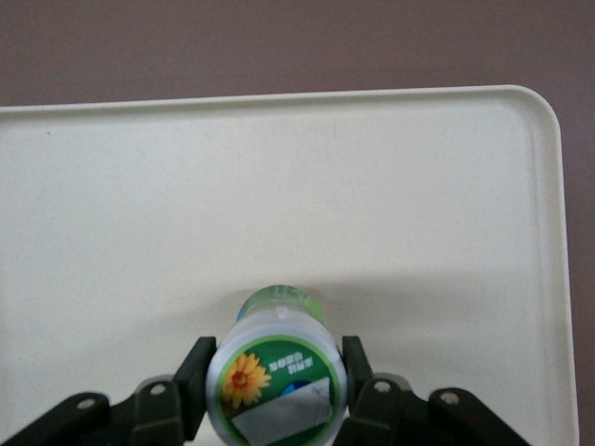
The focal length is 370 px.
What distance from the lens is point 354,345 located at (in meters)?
0.133

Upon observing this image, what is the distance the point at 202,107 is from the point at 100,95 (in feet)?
0.218

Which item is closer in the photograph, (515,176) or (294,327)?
(294,327)

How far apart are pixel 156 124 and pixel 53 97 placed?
67 millimetres

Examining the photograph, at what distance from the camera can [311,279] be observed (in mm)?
240

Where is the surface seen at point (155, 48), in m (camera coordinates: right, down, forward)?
(-0.092, -0.114, 0.237)

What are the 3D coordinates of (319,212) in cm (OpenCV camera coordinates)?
(1.4, -0.7, 24.0)

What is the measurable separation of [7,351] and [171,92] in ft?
0.637

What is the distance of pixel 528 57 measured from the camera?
0.824ft

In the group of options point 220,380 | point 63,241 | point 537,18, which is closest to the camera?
point 220,380

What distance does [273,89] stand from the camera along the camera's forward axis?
24.1cm

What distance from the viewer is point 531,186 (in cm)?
24.8

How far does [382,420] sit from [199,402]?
2.59 inches

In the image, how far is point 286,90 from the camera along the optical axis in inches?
9.52

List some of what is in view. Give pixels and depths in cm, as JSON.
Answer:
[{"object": "gum", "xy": [277, 381], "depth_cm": 12.9}, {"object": "tray", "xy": [422, 233], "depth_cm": 24.4}]

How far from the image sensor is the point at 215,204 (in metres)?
0.237

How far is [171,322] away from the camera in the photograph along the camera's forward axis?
23.5 cm

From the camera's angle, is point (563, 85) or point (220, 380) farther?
point (563, 85)
